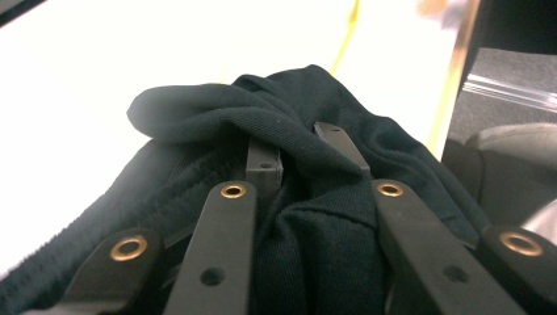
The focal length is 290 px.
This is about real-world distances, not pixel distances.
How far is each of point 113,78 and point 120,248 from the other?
10.98 inches

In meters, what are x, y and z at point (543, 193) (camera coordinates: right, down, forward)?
(0.259, 0.035, 0.277)

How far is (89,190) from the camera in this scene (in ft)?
0.691

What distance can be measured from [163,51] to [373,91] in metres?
0.220

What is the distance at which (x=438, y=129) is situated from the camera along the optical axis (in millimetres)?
231

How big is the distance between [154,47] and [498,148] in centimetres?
43.2

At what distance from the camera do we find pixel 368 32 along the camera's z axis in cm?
29.4

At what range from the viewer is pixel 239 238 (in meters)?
0.060

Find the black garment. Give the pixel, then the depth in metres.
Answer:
(309, 217), 0.075 metres

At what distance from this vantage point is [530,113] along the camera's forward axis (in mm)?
1046

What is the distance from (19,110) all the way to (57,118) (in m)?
0.047

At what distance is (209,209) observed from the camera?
2.76 inches

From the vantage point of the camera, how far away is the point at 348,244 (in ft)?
0.222

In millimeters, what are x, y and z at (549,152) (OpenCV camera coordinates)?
(294, -5, 308)

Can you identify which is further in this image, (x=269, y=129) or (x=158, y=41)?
(x=158, y=41)

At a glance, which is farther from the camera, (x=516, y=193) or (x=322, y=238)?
(x=516, y=193)

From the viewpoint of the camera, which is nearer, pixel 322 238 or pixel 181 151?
pixel 322 238

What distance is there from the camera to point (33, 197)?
21.1 cm
